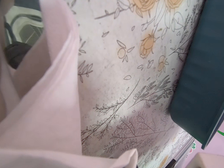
The image puts pixel x=191, y=127 at a depth of 18.1 centimetres.
Looking at pixel x=81, y=14 and pixel x=90, y=105, the camera sits closer to pixel x=81, y=14.
The range from the camera to pixel x=165, y=57 is 15.0 centimetres.
